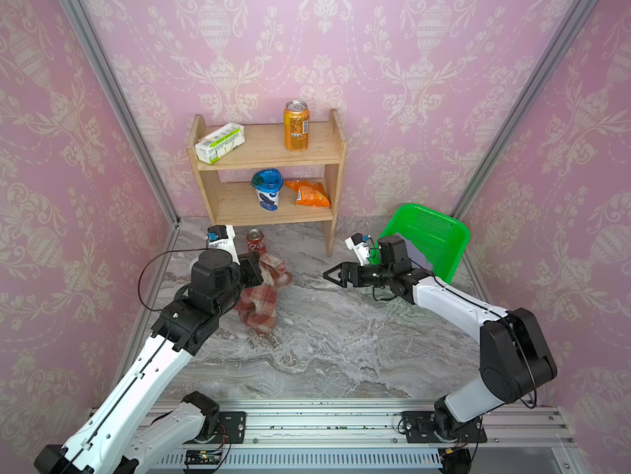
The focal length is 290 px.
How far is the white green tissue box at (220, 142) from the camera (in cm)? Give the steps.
Edges: (196, 157), (244, 128)
Physical span: about 15.3 cm
Span in the image = sqrt((244 - 196)^2 + (157 - 128)^2) = 56 px
Depth = focal length * physical span / span in the image = 290 * 15.3 / 56 = 79.2 cm
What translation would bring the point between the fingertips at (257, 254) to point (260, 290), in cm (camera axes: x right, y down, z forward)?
0.3, 9.4, 3.7
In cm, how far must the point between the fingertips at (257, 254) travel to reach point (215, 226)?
14.8
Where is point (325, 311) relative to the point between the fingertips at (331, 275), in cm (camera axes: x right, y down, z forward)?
-0.7, 12.9, 11.3
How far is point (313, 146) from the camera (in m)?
0.82
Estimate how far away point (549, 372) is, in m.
0.46
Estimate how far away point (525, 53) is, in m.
0.79
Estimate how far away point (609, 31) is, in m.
0.65
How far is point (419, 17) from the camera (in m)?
0.73
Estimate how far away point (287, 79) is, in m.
0.84
